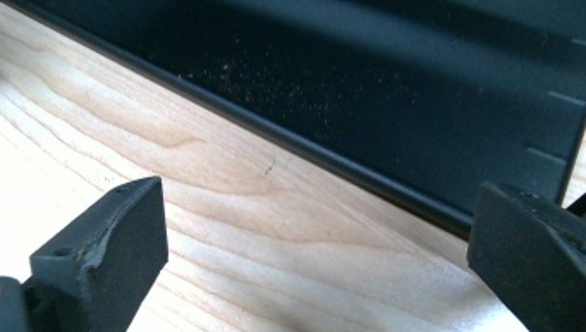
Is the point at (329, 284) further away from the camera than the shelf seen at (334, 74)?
no
